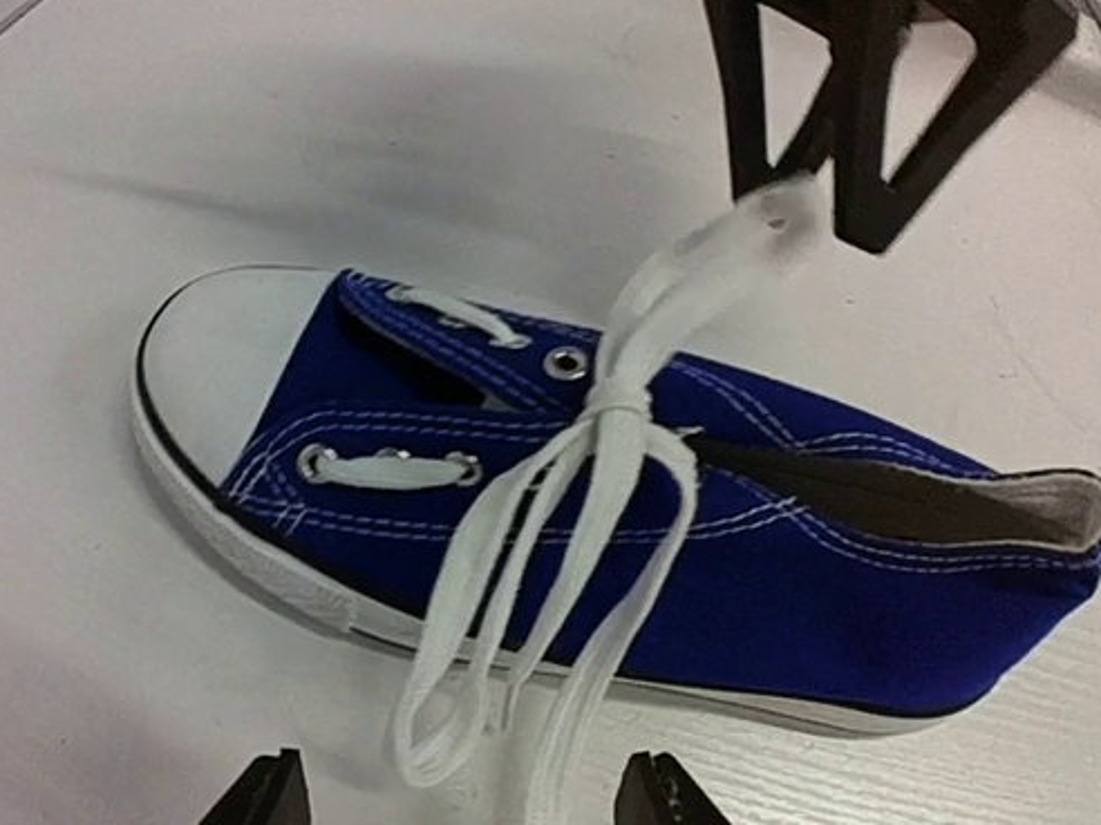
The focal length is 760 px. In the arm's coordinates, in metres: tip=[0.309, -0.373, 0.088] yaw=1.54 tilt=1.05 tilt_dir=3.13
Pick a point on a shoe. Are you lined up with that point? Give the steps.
Shoe: at (455, 479)
Where the gripper would land if it went straight down: (485, 818)
Gap right in the image ≈ -0.005 m
Gap up in the image ≈ 0.071 m
Image right, in the arm's axes = (cos(yaw), sin(yaw)) = (cos(1.54), sin(1.54)) = (0.031, 1.000)
Image up, in the arm's axes = (-sin(yaw), cos(yaw)) = (-1.000, 0.031)
Move = gap right × image right + gap up × image up = -0.005 × (0.031, 1.000) + 0.071 × (-1.000, 0.031) = (-0.071, -0.003) m
New position = tip + move = (0.309, -0.373) + (-0.071, -0.003) = (0.238, -0.376) m
Distance to move = √((-0.071)² + (-0.003)²) = 0.071 m
Lined up (within 0.02 m)? 0.071 ≥ 0.02, so no
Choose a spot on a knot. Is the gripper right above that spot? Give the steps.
Knot: at (614, 392)
Where the gripper would land if it went straight down: (485, 818)
Gap right in the image ≈ 0.029 m
Gap up in the image ≈ 0.077 m
Image right, in the arm's axes = (cos(yaw), sin(yaw)) = (cos(1.54), sin(1.54)) = (0.031, 1.000)
Image up, in the arm's axes = (-sin(yaw), cos(yaw)) = (-1.000, 0.031)
Move = gap right × image right + gap up × image up = 0.029 × (0.031, 1.000) + 0.077 × (-1.000, 0.031) = (-0.076, 0.031) m
New position = tip + move = (0.309, -0.373) + (-0.076, 0.031) = (0.233, -0.342) m
Distance to move = √((-0.076)² + 0.031²) = 0.082 m
Lined up (within 0.02 m)? 0.082 ≥ 0.02, so no
